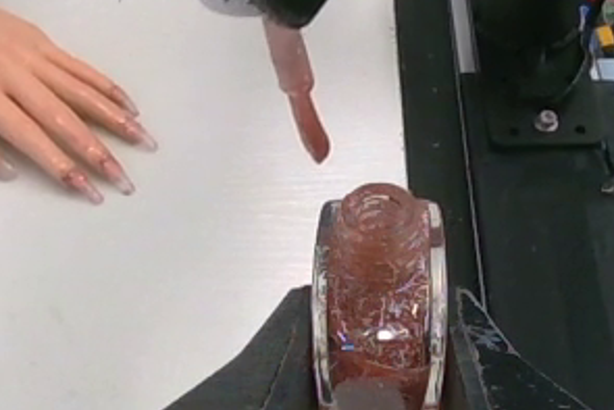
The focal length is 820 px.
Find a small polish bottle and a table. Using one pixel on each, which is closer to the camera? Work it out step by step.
Small polish bottle: at (379, 348), depth ≈ 12.3 cm
Table: at (34, 327), depth ≈ 41.4 cm
Compare the depths: 12.3 < 41.4
Closer to the camera: small polish bottle
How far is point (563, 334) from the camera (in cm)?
42.0
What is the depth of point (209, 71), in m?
0.508
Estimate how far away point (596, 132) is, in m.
0.485
